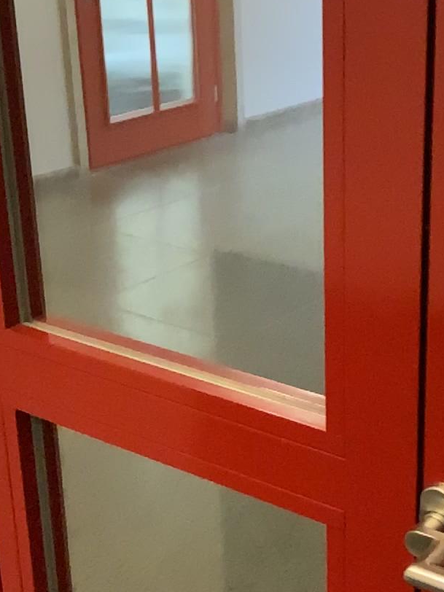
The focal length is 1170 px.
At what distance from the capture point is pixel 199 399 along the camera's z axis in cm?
109

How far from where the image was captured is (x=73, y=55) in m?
1.62

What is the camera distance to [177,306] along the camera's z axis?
1.88 meters

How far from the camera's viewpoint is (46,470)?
1.33 m

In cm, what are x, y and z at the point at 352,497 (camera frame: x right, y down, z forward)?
(11, 17, 98)

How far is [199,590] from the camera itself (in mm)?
2154

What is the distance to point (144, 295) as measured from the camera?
1.85 metres

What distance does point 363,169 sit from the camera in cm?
86

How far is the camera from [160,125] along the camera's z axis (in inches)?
70.2

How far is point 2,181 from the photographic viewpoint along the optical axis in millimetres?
1195
